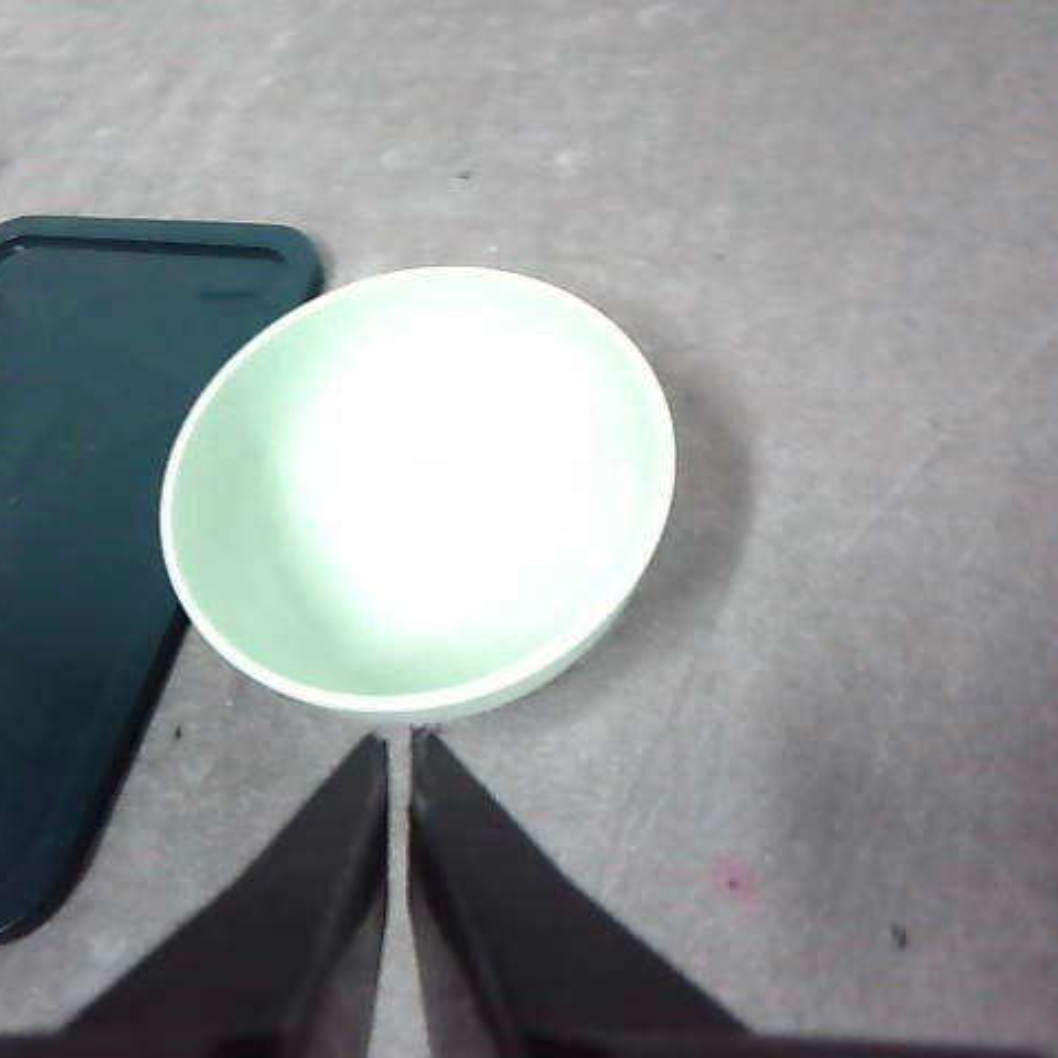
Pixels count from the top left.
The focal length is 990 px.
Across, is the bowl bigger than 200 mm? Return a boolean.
false
